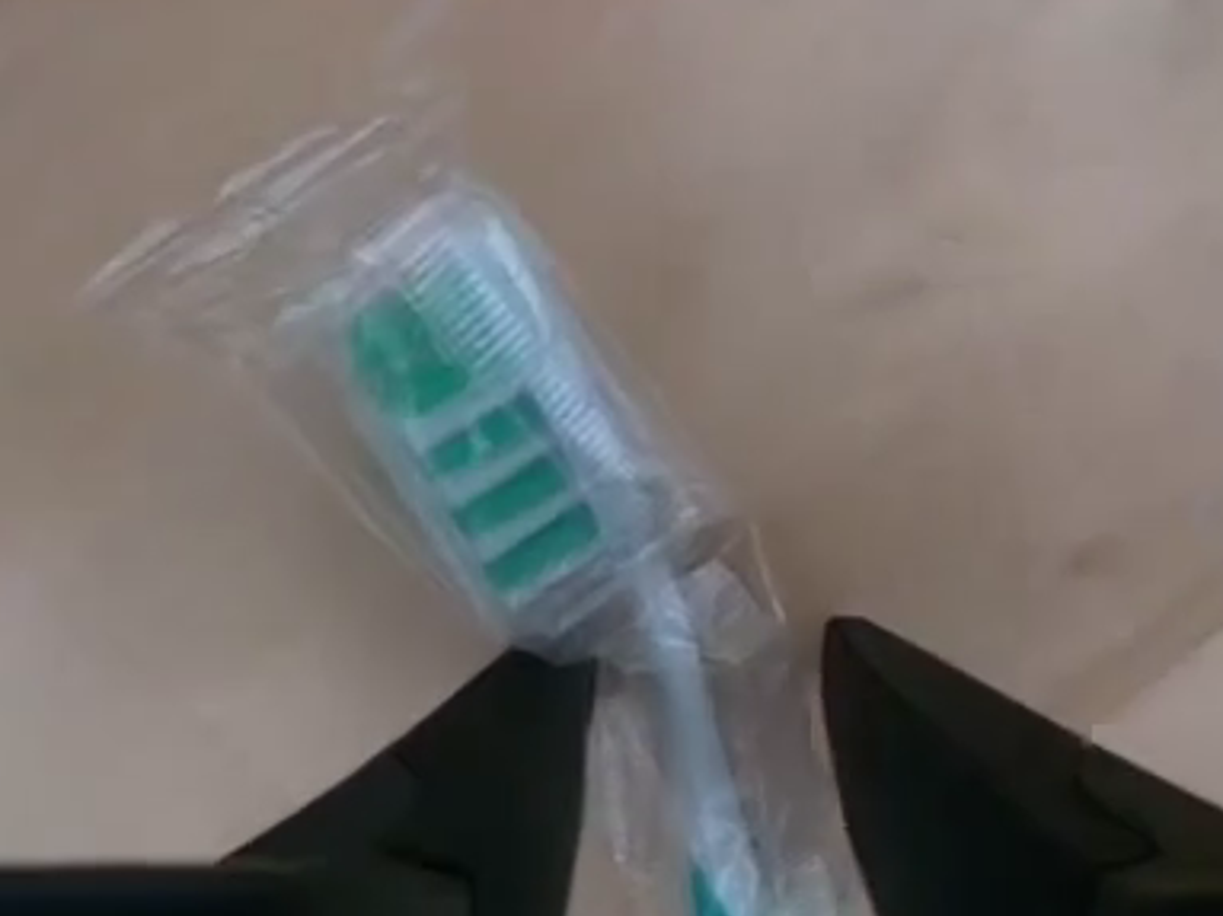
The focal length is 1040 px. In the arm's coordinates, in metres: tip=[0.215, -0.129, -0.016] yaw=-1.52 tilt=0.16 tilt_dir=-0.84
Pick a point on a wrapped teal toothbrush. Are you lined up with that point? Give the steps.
Wrapped teal toothbrush: at (496, 432)
Spot straight below the gripper: (710, 672)
Offset right in the image ≈ -0.022 m
Offset up in the image ≈ 0.027 m
Image right, in the arm's axes = (cos(yaw), sin(yaw)) = (cos(-1.52), sin(-1.52)) = (0.051, -0.999)
Image up, in the arm's axes = (-sin(yaw), cos(yaw)) = (0.999, 0.051)
Move = offset right * image right + offset up * image up = -0.022 * (0.051, -0.999) + 0.027 * (0.999, 0.051) = (0.026, 0.023) m
Goal = tip + move = (0.215, -0.129) + (0.026, 0.023) = (0.241, -0.106) m
Distance to move = sqrt(0.026^2 + 0.023^2) = 0.035 m
Lined up (within 0.02 m)? 0.035 >= 0.02, so no
